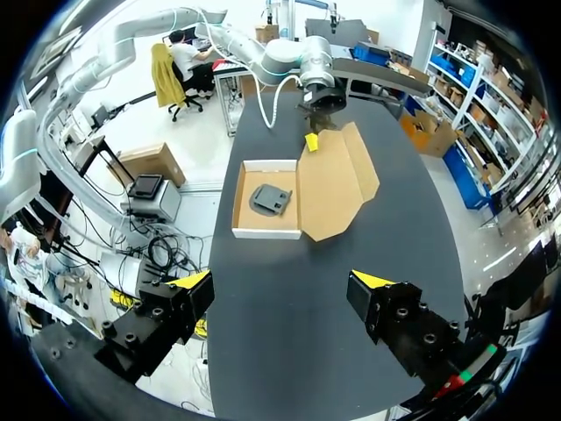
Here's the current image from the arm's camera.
Input: Which of the spot at (209, 310) and the spot at (136, 265) is at the greater distance from the camera?
Output: The spot at (136, 265)
Input: dist the spot at (209, 310) to the spot at (280, 223)?
Output: Approximately 24.8 centimeters
Input: Estimate the camera's range to the spot at (364, 91).
Output: Approximately 204.4 centimeters
Input: please estimate depth for the spot at (311, 320)
Output: Approximately 31.4 centimeters
Input: Depth reading at the spot at (300, 262)?
Output: Approximately 37.5 centimeters
Input: What is the distance between the spot at (300, 262) and the spot at (364, 91), measured point to point?
Output: Approximately 270.5 centimeters
